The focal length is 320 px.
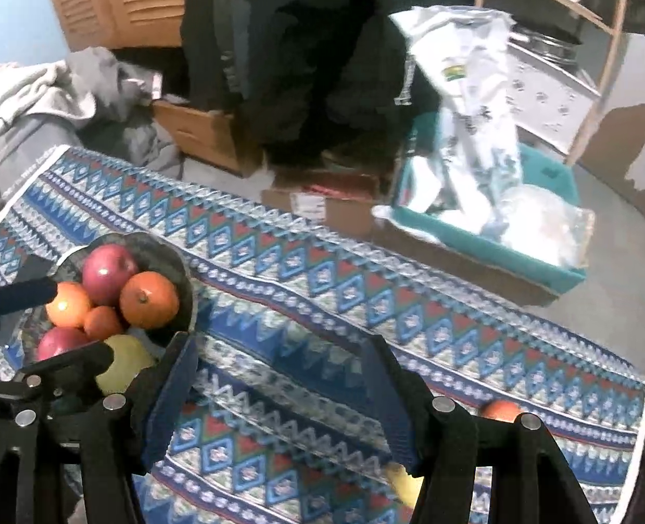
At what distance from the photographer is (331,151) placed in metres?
0.837

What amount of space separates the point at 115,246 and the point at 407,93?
0.437 metres

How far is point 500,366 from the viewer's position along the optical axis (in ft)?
1.016

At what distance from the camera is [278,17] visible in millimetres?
354

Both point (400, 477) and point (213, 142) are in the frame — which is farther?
point (213, 142)

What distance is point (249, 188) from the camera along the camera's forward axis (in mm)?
924

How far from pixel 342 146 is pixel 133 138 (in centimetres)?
61.3

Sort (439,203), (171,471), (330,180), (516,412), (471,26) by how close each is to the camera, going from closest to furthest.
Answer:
(171,471) < (516,412) < (471,26) < (439,203) < (330,180)

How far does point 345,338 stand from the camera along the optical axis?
12.60 inches

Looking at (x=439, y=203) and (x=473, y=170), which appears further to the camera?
(x=439, y=203)

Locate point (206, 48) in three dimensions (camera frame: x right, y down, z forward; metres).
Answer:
(-0.207, -0.412, 0.486)

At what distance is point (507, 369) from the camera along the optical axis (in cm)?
30.8

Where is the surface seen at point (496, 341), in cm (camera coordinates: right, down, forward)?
(19.8, 8.8, 31.6)

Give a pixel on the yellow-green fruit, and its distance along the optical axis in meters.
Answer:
(403, 485), 0.218 meters

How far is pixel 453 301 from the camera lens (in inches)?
13.13

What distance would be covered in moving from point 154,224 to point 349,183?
1.602ft

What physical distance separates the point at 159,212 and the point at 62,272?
0.532 ft

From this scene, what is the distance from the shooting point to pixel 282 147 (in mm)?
823
